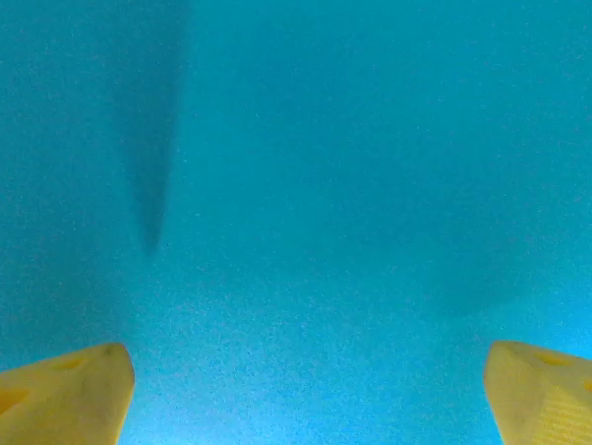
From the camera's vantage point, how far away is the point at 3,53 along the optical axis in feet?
0.245

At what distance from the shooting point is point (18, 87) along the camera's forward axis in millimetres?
77

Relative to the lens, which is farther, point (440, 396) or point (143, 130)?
point (440, 396)

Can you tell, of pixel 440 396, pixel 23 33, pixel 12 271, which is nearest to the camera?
pixel 23 33

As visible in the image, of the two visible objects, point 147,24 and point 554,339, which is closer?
point 147,24

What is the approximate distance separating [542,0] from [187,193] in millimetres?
85

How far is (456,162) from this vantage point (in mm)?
89

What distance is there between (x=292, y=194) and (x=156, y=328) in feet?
0.169

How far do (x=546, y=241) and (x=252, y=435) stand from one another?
0.334 ft

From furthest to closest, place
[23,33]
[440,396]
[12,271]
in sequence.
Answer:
[440,396] > [12,271] > [23,33]

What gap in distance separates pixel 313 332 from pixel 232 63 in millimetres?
71

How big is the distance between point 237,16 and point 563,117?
75 millimetres

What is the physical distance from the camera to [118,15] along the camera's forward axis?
73 millimetres

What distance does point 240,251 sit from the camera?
95mm

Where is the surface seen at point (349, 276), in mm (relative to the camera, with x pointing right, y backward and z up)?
(14, -100, -14)

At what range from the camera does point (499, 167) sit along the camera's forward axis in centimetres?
9.0

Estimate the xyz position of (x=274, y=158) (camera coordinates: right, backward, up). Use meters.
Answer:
(-0.005, -0.086, 0.014)

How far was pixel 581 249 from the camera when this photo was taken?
101 millimetres

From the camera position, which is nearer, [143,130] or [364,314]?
[143,130]

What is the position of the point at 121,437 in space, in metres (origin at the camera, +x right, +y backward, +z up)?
(-0.052, -0.115, -0.064)

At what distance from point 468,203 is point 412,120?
26 mm

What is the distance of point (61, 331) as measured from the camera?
0.333ft

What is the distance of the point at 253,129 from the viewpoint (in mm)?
83
